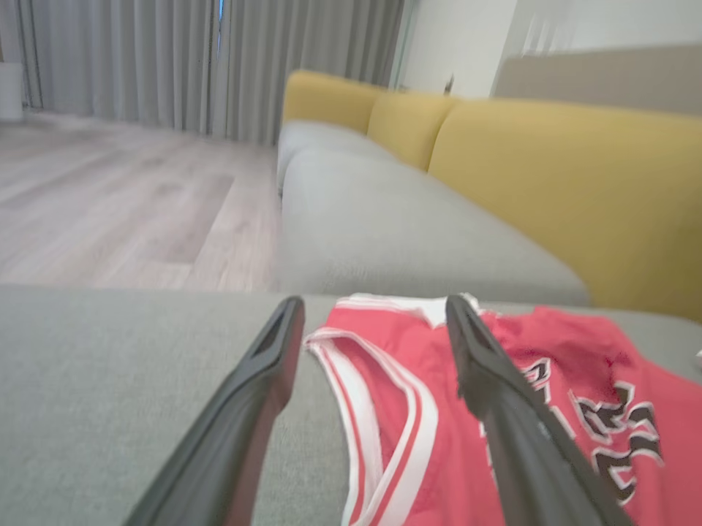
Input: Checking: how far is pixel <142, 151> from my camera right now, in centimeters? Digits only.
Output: 231
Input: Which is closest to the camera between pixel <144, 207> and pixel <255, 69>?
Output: pixel <144, 207>
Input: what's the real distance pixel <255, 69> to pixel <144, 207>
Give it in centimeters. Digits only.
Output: 222
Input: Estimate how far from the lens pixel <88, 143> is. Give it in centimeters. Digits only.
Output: 228
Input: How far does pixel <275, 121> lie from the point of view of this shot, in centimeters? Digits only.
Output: 337
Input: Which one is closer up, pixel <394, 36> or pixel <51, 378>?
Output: pixel <51, 378>
